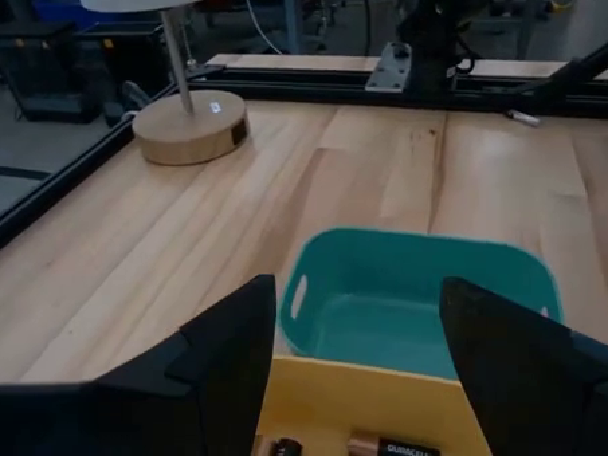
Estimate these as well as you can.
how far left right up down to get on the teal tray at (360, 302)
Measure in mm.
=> 21 mm to the right; 112 mm down.
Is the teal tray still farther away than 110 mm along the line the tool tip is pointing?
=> Yes.
